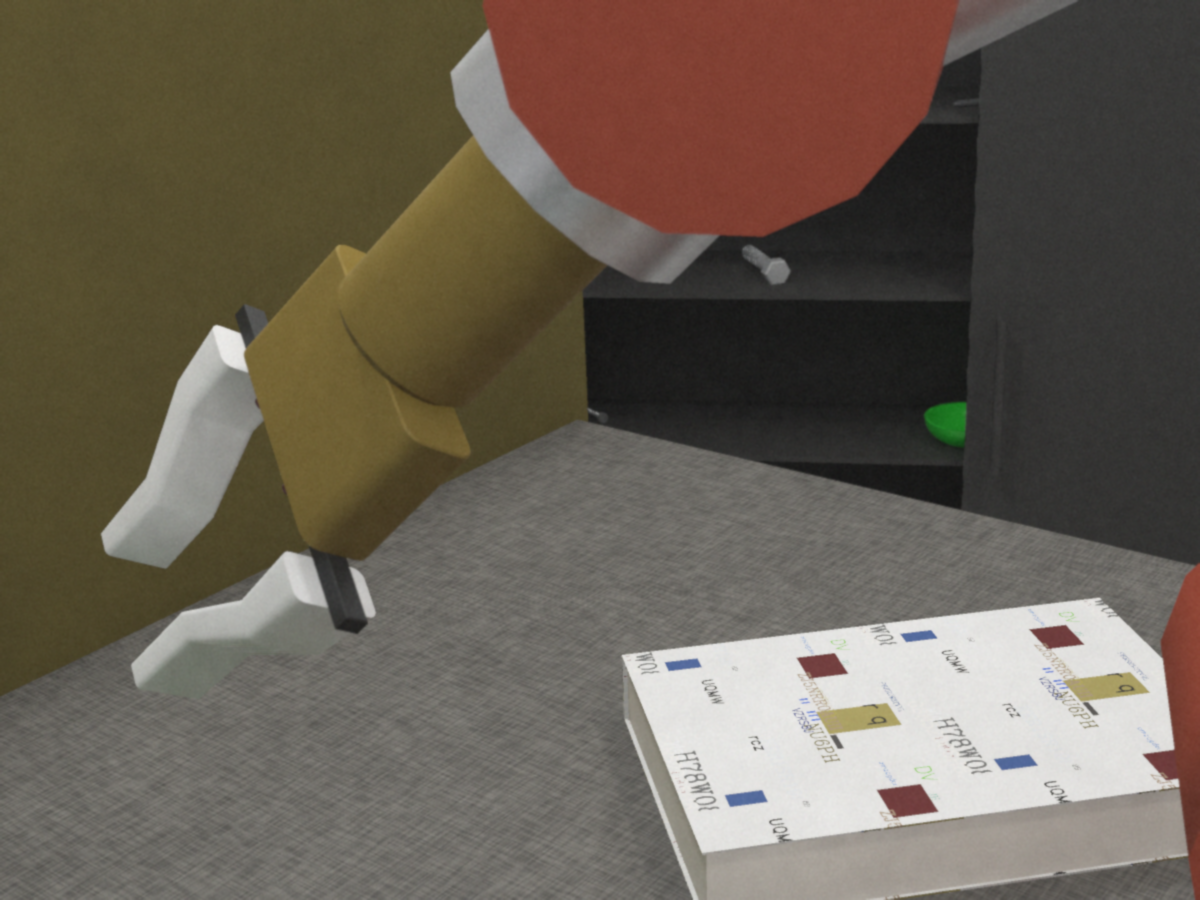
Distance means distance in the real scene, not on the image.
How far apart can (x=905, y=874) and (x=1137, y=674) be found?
0.537 ft

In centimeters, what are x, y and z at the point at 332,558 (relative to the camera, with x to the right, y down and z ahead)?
(-7.5, 3.1, 47.7)

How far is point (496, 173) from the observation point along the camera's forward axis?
43.6cm

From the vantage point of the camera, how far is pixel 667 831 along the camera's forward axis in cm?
71.3

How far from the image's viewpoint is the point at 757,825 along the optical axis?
25.86 inches

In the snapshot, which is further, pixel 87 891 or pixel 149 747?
pixel 149 747

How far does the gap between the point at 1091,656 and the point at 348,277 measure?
44.3 cm

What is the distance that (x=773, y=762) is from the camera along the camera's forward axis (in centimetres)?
69.8

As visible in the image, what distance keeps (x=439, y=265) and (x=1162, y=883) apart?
41.0 centimetres

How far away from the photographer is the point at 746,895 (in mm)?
654

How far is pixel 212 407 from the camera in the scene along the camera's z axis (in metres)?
0.528

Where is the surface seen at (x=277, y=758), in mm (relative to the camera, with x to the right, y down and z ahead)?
(-148, 142, 781)

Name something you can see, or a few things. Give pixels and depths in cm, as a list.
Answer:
- book (910,755): 69.9 cm

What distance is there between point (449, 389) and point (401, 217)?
0.159 feet

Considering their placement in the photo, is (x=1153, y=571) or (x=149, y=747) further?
(x=1153, y=571)

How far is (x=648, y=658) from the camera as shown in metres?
0.785

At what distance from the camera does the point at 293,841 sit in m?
0.719

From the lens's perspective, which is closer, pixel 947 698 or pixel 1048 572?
pixel 947 698
